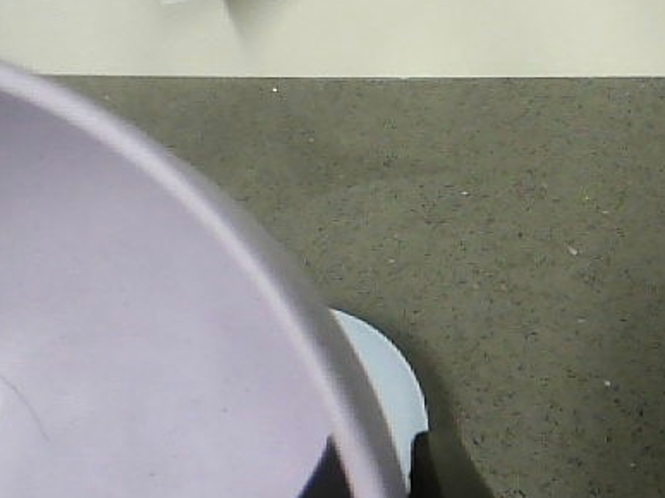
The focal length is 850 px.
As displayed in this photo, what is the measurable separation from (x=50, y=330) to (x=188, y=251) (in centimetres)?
4.0

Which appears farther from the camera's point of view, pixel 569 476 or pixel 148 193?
pixel 569 476

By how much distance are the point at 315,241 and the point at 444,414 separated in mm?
193

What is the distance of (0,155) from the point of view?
0.142 m

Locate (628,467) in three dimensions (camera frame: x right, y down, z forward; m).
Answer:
(0.162, 0.121, 0.454)

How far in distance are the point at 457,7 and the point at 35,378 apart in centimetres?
58.7

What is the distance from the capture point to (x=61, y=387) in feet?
0.541

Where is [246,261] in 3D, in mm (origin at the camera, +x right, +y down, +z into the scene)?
(-10, 2, 101)

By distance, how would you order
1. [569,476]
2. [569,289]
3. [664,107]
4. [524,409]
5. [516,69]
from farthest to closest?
[516,69], [664,107], [569,289], [524,409], [569,476]

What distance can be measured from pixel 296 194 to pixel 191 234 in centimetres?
55.5

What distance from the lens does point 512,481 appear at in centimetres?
46.8

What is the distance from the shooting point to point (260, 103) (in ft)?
2.591

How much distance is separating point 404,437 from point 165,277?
1.188 ft

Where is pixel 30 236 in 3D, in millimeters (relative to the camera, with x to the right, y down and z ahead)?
(-52, -2, 153)

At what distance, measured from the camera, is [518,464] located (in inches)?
18.65

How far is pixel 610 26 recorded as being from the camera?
649mm

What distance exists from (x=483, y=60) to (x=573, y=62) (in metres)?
0.075

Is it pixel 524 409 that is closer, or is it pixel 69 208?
pixel 69 208

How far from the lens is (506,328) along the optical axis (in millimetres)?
540

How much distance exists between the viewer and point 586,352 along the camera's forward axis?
0.511 metres

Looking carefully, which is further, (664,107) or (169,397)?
(664,107)

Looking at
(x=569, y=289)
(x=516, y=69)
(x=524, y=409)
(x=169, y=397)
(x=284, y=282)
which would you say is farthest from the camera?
(x=516, y=69)

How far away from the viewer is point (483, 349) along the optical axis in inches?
21.04
